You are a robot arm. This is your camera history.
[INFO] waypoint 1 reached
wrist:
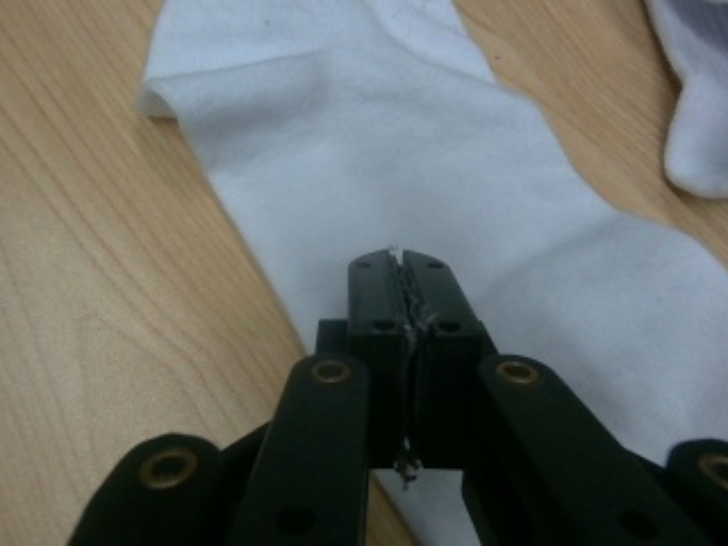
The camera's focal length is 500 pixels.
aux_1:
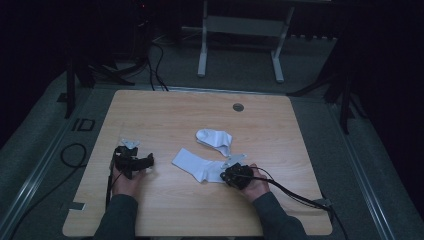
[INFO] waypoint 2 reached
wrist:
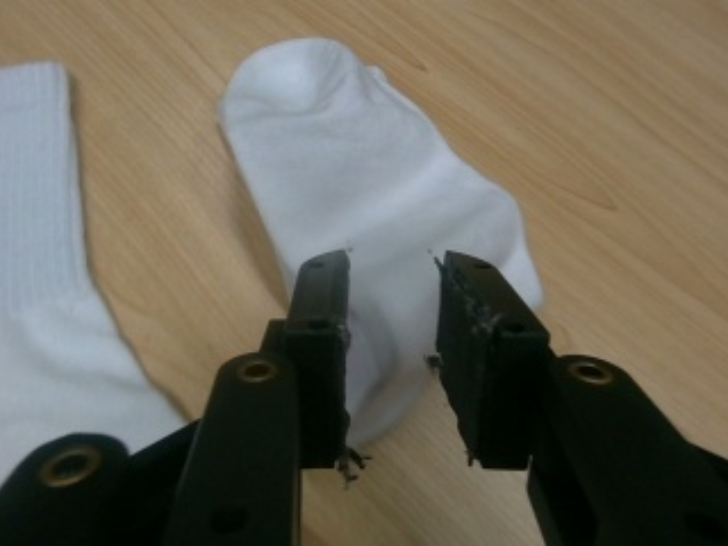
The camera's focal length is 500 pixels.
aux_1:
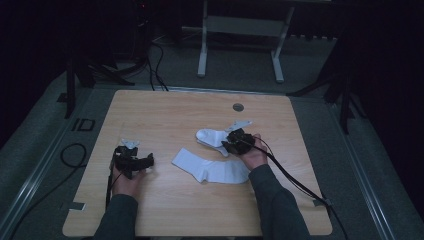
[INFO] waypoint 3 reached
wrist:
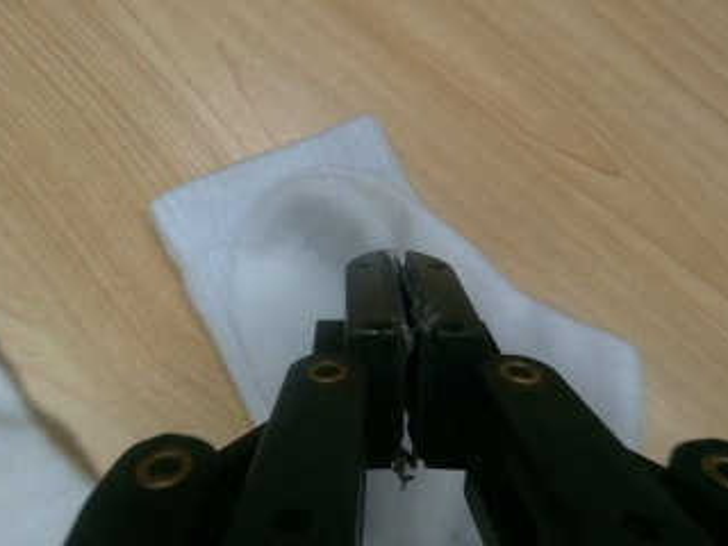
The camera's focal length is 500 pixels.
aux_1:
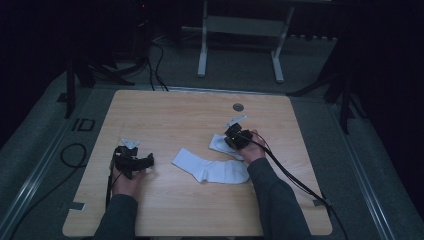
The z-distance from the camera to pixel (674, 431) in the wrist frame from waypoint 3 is 14.3 cm.
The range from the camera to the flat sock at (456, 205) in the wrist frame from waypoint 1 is 12.0 cm.
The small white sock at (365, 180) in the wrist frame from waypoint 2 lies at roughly 16.0 cm from the camera.
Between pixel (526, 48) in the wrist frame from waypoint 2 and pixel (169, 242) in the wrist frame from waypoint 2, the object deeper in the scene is pixel (526, 48) in the wrist frame from waypoint 2.
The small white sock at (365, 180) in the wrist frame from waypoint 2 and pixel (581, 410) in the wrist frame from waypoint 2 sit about 11.0 cm from each other.
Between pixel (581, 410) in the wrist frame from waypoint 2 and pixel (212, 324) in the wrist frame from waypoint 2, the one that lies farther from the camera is pixel (212, 324) in the wrist frame from waypoint 2.
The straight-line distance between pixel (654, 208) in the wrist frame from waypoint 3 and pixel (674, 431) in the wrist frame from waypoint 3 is 7.0 cm.
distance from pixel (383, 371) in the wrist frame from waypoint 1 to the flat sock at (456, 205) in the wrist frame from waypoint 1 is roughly 5.7 cm
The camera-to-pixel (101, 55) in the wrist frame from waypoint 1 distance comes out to 12.6 cm.
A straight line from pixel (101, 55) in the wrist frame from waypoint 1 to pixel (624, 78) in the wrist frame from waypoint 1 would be 14.3 cm long.
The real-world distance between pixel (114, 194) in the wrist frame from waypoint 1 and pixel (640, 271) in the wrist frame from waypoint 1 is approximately 12.0 cm.
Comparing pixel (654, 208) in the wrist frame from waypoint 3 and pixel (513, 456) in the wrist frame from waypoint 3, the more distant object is pixel (654, 208) in the wrist frame from waypoint 3.
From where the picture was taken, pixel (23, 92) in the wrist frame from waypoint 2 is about 17.8 cm away.
